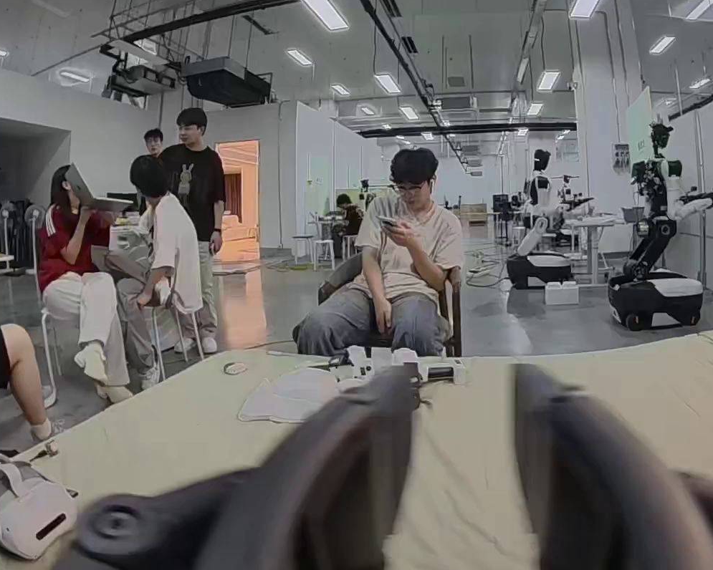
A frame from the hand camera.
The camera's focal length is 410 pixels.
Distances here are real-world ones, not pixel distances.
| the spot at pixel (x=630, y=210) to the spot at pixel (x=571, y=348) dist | 1.81 meters. |
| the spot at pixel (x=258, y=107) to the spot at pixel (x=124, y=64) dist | 2.84 meters. |
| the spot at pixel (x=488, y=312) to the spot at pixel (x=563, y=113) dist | 5.47 meters. |
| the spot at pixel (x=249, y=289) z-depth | 5.29 meters. |
